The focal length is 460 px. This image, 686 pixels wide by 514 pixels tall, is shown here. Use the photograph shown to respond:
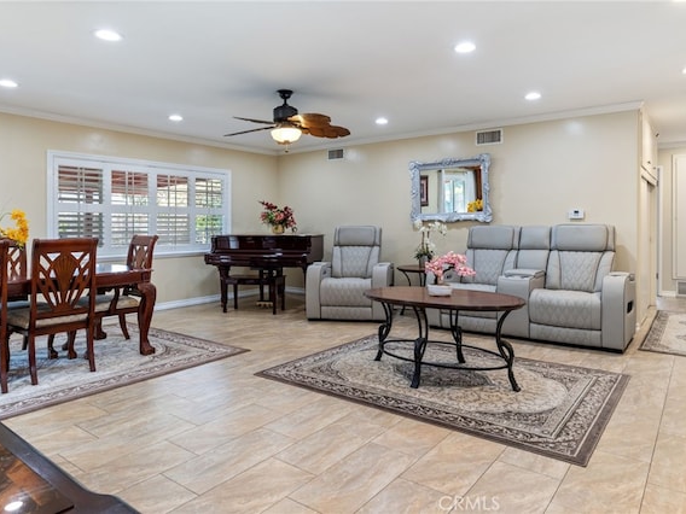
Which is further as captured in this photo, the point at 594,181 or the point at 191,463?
the point at 594,181

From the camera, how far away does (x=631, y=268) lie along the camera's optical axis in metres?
4.78

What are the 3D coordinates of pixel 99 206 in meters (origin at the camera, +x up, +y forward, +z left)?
(0.62, 5.89, 3.02)

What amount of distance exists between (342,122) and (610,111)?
300 cm

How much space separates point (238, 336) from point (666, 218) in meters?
6.64

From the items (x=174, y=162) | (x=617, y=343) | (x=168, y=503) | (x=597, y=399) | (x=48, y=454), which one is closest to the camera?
(x=168, y=503)

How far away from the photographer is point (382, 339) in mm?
3805

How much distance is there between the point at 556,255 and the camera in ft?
16.2

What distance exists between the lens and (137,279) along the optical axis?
3.99 meters

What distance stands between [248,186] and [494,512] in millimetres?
6479

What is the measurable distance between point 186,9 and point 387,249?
14.3 feet

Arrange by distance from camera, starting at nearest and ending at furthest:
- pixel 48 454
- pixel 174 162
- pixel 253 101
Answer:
pixel 48 454
pixel 253 101
pixel 174 162

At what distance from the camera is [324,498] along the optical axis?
1.91 metres

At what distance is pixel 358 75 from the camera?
397 cm

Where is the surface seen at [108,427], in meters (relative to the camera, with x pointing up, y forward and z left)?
(-0.95, 2.63, 1.31)

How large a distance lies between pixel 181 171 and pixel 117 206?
1065mm

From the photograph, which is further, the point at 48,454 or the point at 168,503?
the point at 48,454

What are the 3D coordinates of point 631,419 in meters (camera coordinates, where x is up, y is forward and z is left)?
(-0.94, 2.63, -1.67)

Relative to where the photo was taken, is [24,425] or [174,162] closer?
[24,425]

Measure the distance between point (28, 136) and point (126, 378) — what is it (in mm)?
3389

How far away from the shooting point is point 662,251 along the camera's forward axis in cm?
710

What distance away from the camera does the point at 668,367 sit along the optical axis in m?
3.59

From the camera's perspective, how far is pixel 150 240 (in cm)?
462
